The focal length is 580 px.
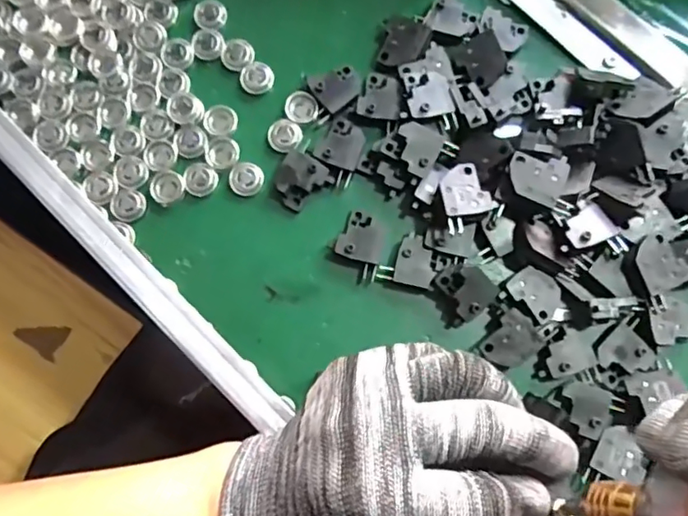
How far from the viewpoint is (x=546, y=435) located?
8.29 inches

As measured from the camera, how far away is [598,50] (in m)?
0.328

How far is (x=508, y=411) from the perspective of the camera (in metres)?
0.207

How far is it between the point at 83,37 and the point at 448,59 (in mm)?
202

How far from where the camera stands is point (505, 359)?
292mm

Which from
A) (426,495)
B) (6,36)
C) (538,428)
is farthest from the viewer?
(6,36)

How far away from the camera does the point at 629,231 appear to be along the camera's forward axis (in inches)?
11.71

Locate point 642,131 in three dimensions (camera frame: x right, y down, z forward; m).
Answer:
(0.152, -0.065, 0.298)

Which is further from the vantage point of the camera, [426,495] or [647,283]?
[647,283]

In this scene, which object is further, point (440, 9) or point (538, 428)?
point (440, 9)

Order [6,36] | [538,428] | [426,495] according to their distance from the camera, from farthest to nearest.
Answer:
1. [6,36]
2. [538,428]
3. [426,495]

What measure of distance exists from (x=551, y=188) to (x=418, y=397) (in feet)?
0.445

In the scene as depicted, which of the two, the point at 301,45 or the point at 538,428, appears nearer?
the point at 538,428

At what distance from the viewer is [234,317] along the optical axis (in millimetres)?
301

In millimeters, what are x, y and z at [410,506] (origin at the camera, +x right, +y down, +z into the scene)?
(22, 81, 188)

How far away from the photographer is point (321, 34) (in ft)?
1.089

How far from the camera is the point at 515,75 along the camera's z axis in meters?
0.323

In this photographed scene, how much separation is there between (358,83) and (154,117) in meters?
0.114

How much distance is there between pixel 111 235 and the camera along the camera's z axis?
30.1cm

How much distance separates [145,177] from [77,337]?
0.273m

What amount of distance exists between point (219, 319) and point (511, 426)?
160 millimetres

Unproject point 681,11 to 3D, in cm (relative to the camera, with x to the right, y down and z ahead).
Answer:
(19.3, -14.1, 33.6)

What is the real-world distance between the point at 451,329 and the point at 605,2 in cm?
20.6
